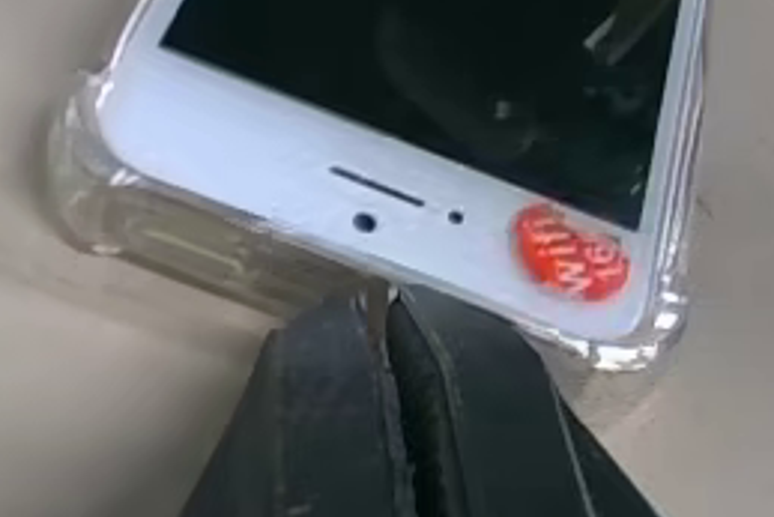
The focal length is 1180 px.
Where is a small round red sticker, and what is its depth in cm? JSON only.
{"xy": [575, 252], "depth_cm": 11.0}
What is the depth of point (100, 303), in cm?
11.0
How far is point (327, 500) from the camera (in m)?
0.07
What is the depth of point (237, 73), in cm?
11.1
